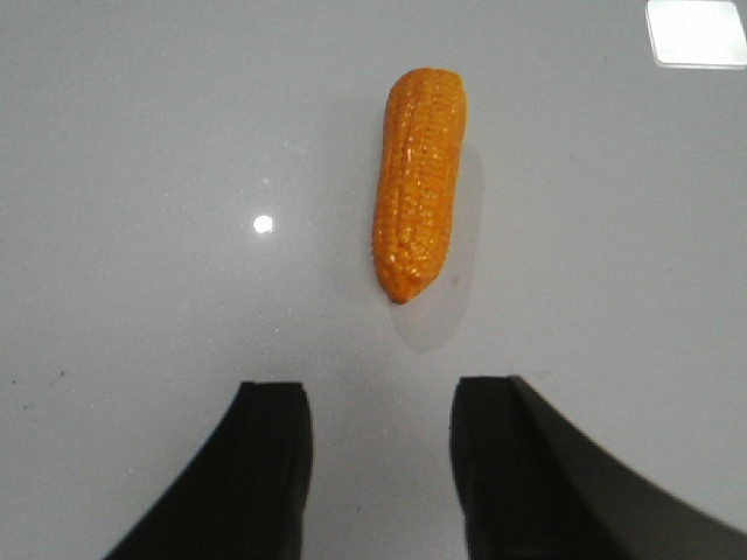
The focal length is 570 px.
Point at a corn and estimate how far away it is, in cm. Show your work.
Pixel: (426, 105)
Endpoints: (380, 181), (454, 190)
Size in the image = sqrt((454 - 380)^2 + (190 - 181)^2) = 75 px
True size: about 3.7 cm
Depth = focal length * true size / size in the image = 570 * 3.7 / 75 = 28.1 cm
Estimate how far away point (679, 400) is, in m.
0.268
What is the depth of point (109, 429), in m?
0.269
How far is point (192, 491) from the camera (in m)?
0.080
